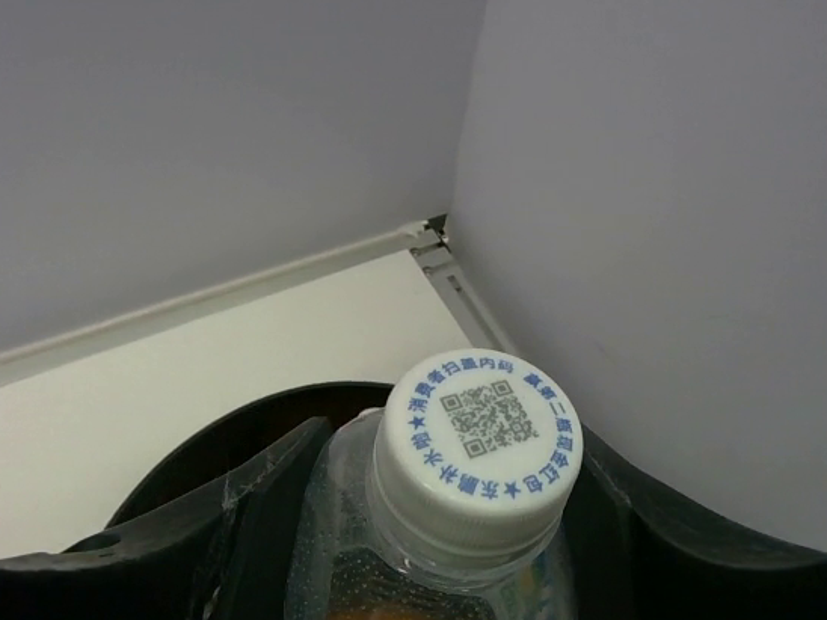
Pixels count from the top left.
### Taking depth into account, what's the distance between the bottle near (432, 587) and the white cap near (479, 438)?
(A) 3.0 cm (B) 11.8 cm (C) 4.7 cm (D) 7.4 cm
A

### Depth of the white cap near (479, 438) from the viewer?
(A) 9.5 cm (B) 14.9 cm
A

### gripper aperture needed for the white cap near (479, 438)?
(A) 0.7 cm (B) 3.1 cm (C) 6.8 cm (D) 1.4 cm
B

